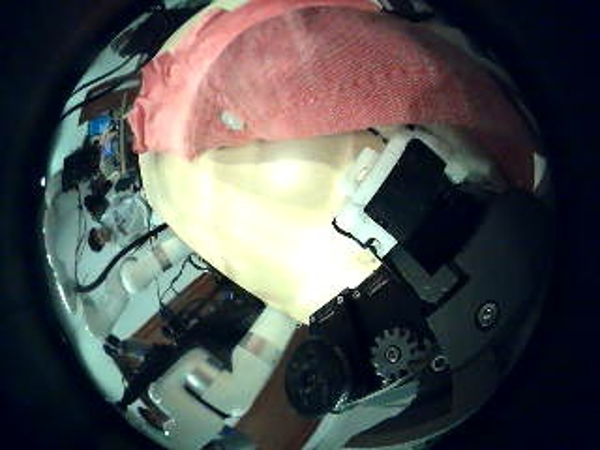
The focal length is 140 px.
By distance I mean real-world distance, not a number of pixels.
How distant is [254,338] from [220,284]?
0.263 meters

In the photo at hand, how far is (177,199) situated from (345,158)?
16.08 inches

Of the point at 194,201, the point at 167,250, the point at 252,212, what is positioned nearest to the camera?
the point at 252,212

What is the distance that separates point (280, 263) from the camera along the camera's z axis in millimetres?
220

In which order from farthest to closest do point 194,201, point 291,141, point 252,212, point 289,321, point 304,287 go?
1. point 289,321
2. point 194,201
3. point 304,287
4. point 252,212
5. point 291,141

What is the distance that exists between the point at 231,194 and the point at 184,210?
21.9cm

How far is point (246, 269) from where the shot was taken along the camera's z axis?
0.278 meters

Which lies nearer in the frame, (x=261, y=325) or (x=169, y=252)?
(x=261, y=325)

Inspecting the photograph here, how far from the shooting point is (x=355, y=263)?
16.1 centimetres

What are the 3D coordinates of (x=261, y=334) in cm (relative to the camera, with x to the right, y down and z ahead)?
(-7.6, 25.1, 25.4)

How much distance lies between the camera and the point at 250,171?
169mm

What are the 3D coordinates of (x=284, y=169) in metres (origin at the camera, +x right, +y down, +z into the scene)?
(-0.013, -0.056, 0.149)

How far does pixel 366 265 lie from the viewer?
0.155 meters

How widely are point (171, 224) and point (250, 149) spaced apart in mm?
490

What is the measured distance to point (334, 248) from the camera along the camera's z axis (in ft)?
0.540

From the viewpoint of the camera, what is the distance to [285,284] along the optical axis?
240 mm

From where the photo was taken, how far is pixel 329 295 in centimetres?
20.6

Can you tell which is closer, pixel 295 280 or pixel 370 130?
pixel 370 130

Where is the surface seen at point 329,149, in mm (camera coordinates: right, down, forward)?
(31, -67, 121)

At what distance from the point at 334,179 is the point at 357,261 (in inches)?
3.96

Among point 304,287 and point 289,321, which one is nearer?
point 304,287

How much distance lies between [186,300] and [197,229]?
5.306ft

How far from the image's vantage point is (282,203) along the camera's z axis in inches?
6.65
